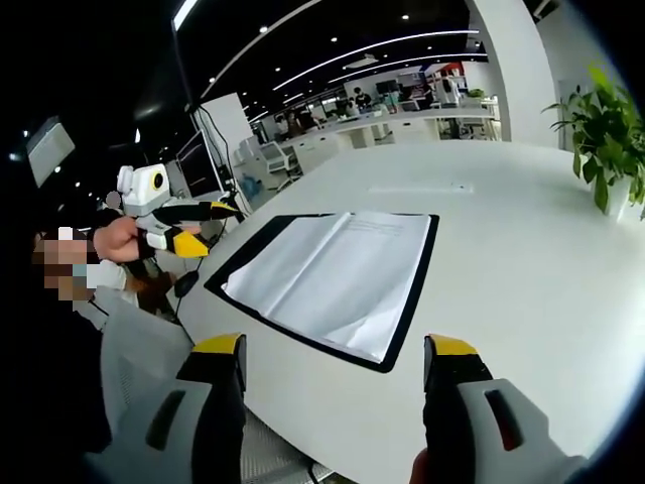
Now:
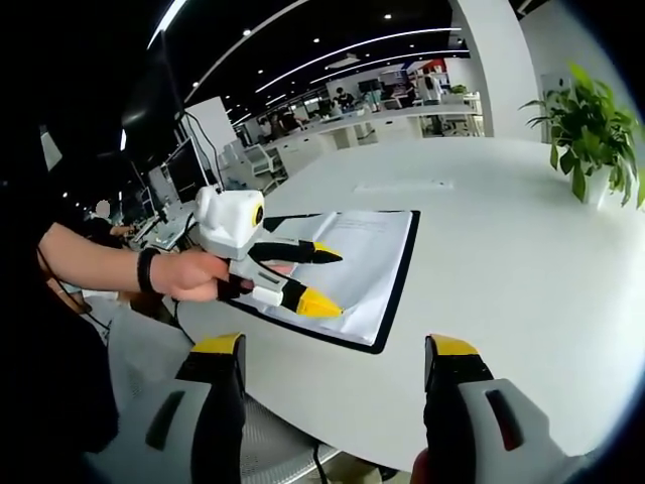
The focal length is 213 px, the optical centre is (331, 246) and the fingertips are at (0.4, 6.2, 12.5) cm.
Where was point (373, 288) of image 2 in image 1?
[385, 299]
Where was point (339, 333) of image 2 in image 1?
[345, 347]
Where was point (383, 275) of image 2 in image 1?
[397, 285]
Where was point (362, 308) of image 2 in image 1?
[371, 321]
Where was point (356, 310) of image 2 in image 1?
[364, 323]
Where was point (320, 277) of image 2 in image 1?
[329, 282]
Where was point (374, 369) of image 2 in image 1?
[382, 389]
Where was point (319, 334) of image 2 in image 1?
[324, 346]
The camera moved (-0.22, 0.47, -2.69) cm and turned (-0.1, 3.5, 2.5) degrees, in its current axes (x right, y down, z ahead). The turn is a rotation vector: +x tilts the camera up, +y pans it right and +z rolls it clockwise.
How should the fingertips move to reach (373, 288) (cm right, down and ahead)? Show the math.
Match in image 1: (385, 299)
Lens distortion: small
With the camera's turn undone = (385, 299) rotated by (0.1, -3.5, -2.5) degrees = (374, 296)
Parallax in y = 296 − 288 = 8 px, too small to triangulate
Depth ≈ 29.7 cm
Right of the camera ≈ 6.0 cm
Down from the camera ≈ 6.0 cm
Offset = (right, down, depth) − fingertips = (6.0, 6.0, 29.7) − (0.4, 6.2, 12.5) = (5.6, -0.2, 17.2) cm
Between the fingers? no
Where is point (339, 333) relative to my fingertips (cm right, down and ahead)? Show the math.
Match in image 1: (345, 347)
Lens distortion: too large to triangulate
Depth ≈ 25.6 cm
Right of the camera ≈ 1.0 cm
Down from the camera ≈ 11.1 cm
Offset = (right, down, depth) − fingertips = (1.0, 11.1, 25.6) − (0.4, 6.2, 12.5) = (0.6, 4.9, 13.1) cm
Between the fingers? no
